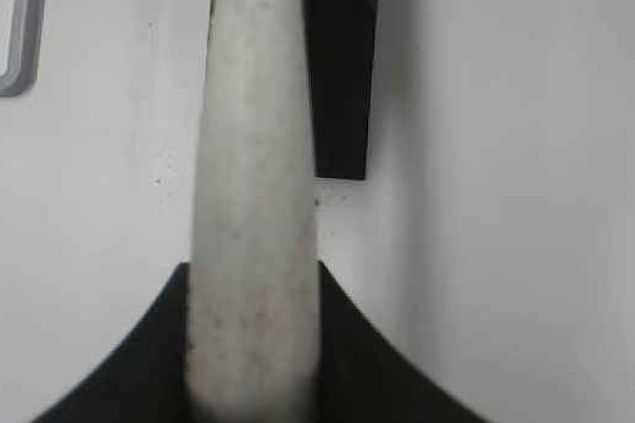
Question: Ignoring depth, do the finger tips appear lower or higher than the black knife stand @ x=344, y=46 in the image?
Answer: In the image, the finger tips appear lower than the black knife stand @ x=344, y=46.

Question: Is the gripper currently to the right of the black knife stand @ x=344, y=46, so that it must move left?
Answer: no

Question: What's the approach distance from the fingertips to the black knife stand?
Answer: Looks like 17.9 centimeters.

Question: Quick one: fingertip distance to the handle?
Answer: 4.9 centimeters, roughly.

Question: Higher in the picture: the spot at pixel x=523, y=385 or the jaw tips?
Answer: The jaw tips are higher in the picture.

